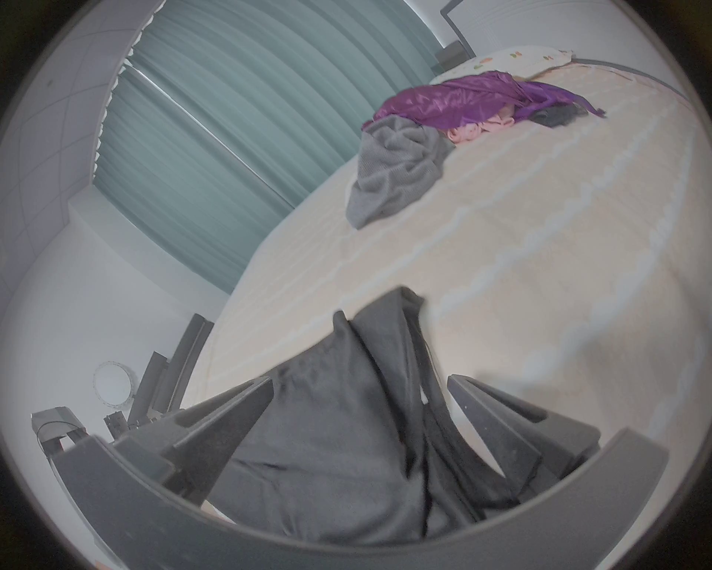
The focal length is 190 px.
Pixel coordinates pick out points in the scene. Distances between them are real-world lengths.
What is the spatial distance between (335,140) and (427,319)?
1483 mm

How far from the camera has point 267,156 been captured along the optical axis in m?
1.216

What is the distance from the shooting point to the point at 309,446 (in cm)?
13.8

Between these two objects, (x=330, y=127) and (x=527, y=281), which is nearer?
(x=527, y=281)

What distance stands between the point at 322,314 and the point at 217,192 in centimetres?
184.1

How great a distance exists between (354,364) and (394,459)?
76 millimetres

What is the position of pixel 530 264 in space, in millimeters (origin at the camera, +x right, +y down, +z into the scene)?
(131, -16, 113)

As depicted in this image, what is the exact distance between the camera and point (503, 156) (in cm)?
19.0

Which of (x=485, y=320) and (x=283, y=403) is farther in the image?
(x=283, y=403)

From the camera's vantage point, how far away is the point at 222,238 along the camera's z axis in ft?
5.577

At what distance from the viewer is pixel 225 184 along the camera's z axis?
1.340 meters

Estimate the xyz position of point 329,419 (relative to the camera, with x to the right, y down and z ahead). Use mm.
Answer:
(-22, 111, 139)

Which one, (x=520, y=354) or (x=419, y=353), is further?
(x=419, y=353)

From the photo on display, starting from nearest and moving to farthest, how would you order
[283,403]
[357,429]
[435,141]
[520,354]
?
[520,354] → [357,429] → [283,403] → [435,141]

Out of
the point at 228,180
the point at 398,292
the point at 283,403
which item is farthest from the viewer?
the point at 228,180

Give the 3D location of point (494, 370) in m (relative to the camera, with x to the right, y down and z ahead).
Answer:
(0.087, 0.053, 0.098)

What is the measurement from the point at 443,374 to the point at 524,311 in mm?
70

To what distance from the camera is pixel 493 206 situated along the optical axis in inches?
6.43

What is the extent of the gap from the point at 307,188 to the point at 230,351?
1.350m

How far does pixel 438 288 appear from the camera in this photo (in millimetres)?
161

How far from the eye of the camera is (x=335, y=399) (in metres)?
0.147

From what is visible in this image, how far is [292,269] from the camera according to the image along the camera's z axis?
0.459 metres

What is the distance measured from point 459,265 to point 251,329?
0.455 meters
